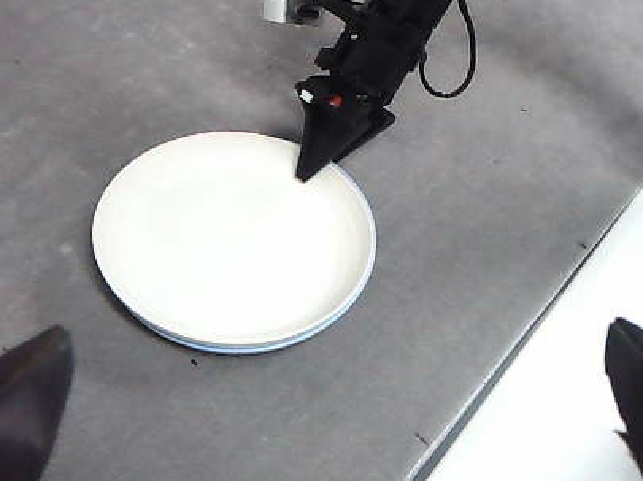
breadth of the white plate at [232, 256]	20.8 cm
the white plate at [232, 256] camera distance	54.0 cm
